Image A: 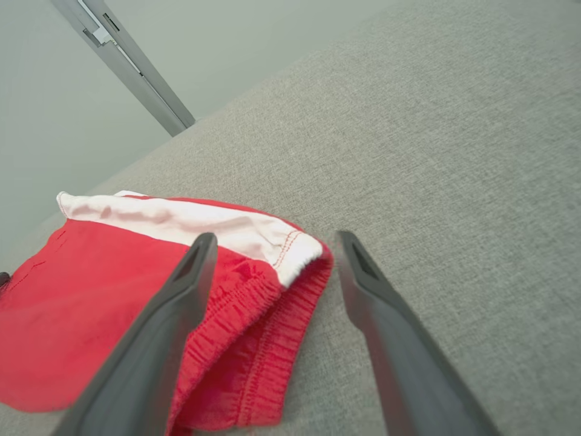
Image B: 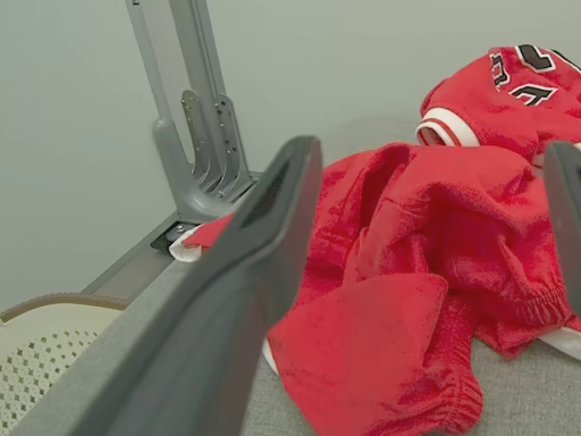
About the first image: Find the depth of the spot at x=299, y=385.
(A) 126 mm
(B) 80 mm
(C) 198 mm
(A) 126 mm
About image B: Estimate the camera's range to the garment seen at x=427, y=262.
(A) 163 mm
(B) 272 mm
(B) 272 mm
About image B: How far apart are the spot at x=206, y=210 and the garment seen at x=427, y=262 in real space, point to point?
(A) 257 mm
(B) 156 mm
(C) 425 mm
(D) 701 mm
(D) 701 mm
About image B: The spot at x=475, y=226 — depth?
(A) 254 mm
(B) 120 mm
(A) 254 mm
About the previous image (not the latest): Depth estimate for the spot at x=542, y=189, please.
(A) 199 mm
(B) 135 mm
(B) 135 mm
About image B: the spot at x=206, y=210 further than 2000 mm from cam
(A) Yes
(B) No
(B) No
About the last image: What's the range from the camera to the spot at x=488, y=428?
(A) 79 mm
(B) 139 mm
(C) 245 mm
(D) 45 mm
(C) 245 mm
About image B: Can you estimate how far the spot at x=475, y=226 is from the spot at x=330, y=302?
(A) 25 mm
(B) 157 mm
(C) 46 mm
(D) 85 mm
(D) 85 mm
